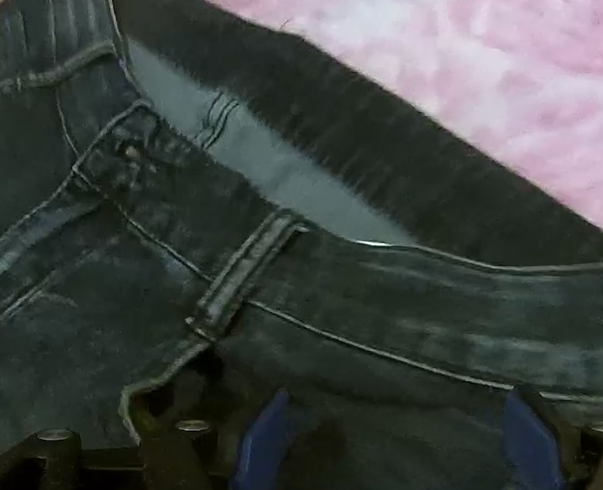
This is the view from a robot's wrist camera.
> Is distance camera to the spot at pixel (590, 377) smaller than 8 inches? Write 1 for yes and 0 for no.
1
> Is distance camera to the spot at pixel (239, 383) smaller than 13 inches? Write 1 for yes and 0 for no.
1
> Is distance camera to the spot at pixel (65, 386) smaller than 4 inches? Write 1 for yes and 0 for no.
0
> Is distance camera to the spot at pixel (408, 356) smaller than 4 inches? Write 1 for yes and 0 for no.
0
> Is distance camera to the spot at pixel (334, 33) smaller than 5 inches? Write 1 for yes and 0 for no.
0
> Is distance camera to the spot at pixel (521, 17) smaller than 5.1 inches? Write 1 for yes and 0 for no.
0
